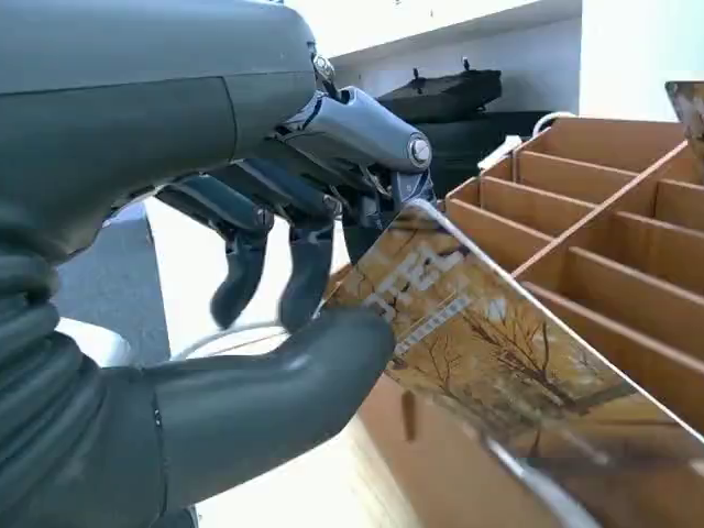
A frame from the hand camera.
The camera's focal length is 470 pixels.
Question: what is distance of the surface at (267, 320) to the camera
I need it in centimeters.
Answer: 37.1 centimeters

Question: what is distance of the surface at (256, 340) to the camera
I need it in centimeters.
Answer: 34.2 centimeters

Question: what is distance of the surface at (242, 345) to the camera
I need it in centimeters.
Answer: 33.9 centimeters

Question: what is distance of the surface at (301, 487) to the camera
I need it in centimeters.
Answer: 20.8 centimeters

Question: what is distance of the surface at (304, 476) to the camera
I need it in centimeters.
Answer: 21.5 centimeters

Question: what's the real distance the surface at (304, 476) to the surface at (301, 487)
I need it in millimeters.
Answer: 7 millimeters

